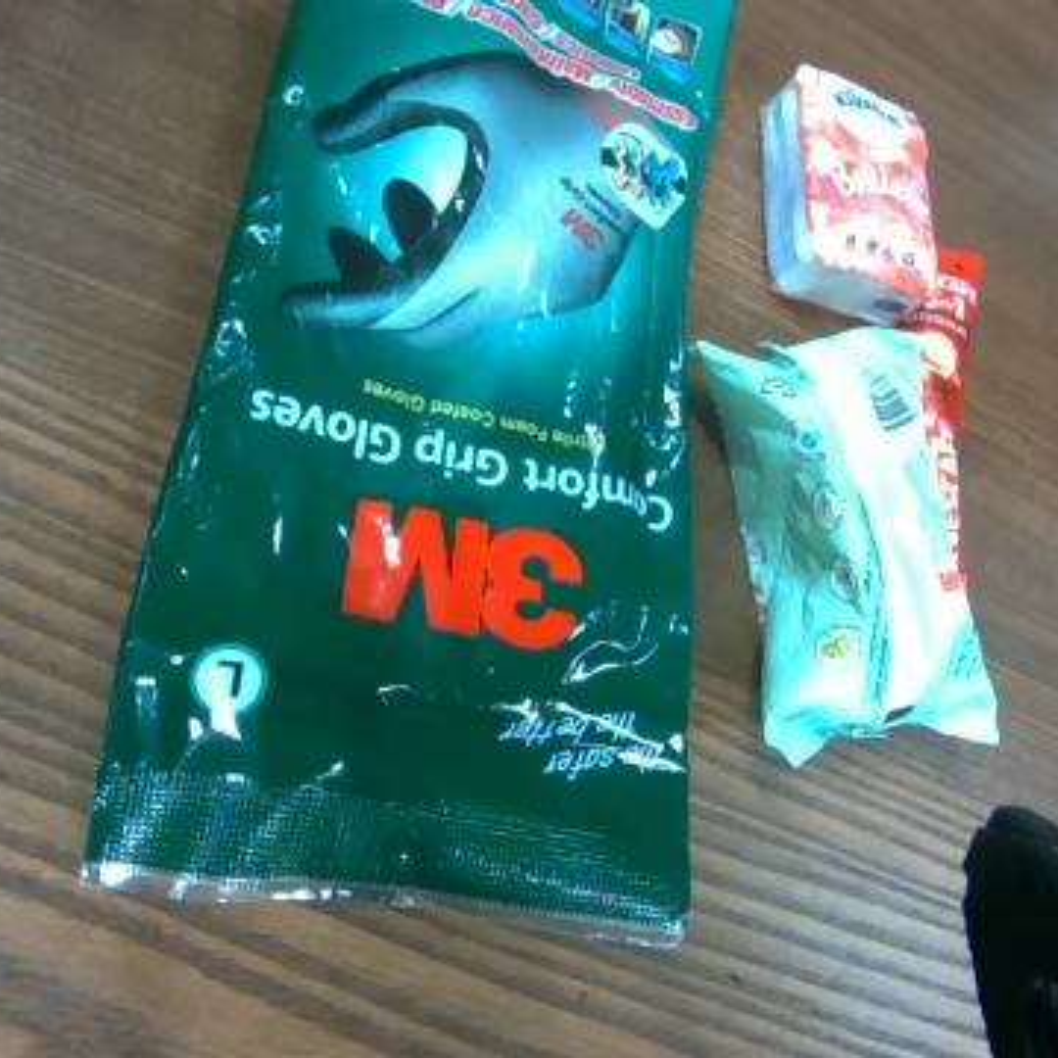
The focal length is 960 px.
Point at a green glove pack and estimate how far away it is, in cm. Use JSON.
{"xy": [395, 733], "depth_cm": 21.6}
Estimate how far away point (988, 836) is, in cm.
8.8
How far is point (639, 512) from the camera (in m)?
0.250
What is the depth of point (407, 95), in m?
0.254
